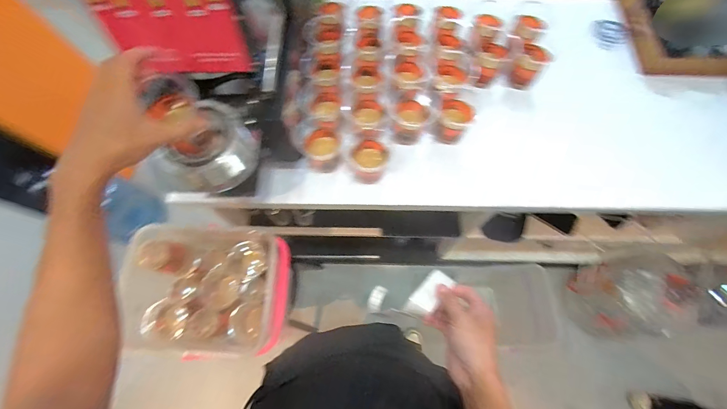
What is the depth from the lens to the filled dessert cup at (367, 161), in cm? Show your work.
Edges: (369, 139), (369, 184)
Physical size across the line of sight ≈ 9.2 cm
Apparent size = 184 − 139 = 45 px
Focal length ≈ 320 px
Distance from the camera = focal length × physical size ÷ apparent size = 320 × 9.2 ÷ 45 = 65.4 cm
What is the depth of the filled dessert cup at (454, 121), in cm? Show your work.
Edges: (461, 100), (446, 143)
Physical size across the line of sight ≈ 9.8 cm
Apparent size = √((461 − 446)² + (143 − 100)²) = 46 px
Distance from the camera = focal length × physical size ÷ apparent size = 320 × 9.8 ÷ 46 = 68.2 cm
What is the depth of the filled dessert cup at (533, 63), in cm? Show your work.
Edges: (545, 48), (511, 87)
Physical size across the line of sight ≈ 11.6 cm
Apparent size = √((545 − 511)² + (87 − 48)²) = 52 px
Distance from the camera = focal length × physical size ÷ apparent size = 320 × 11.6 ÷ 52 = 71.4 cm
